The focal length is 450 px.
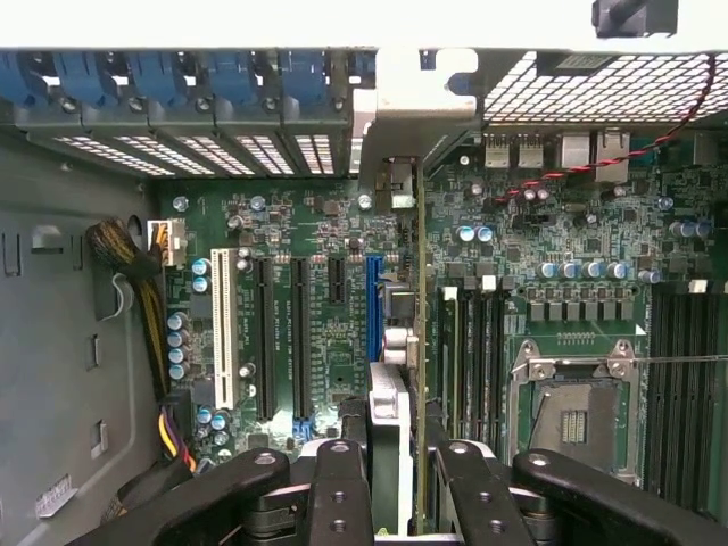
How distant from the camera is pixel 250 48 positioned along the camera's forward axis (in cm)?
9.6

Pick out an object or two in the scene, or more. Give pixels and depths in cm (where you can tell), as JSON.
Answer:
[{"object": "graphics card", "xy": [393, 410], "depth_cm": 12.7}, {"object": "twisted red-and-black wire", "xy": [603, 163]}, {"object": "vented slot covers", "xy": [172, 154], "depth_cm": 17.9}, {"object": "green motherboard", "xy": [323, 340], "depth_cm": 25.1}, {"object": "silver bracket", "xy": [410, 108], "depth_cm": 9.6}, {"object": "silver-framed processor socket", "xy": [575, 414], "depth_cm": 25.9}]

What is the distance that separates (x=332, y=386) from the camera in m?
0.253

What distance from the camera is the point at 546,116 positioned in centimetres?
20.3

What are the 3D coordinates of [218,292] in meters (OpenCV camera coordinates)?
(-0.076, 0.008, 0.235)

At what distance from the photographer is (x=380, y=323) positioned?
24.1 centimetres

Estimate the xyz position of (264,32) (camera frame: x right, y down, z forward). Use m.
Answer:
(-0.021, -0.053, 0.095)

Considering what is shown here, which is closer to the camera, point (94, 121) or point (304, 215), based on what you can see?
point (94, 121)

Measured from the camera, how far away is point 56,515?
0.540 feet

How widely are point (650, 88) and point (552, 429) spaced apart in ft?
0.601

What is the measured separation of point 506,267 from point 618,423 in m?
0.115

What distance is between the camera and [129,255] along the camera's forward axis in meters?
0.180

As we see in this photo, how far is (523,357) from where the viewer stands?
0.836 feet

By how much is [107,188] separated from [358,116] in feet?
0.425

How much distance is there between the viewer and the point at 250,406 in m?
0.252

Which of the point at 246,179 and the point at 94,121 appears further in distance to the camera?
the point at 246,179

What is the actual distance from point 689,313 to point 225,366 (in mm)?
262

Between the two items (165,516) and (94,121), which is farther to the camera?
(94,121)
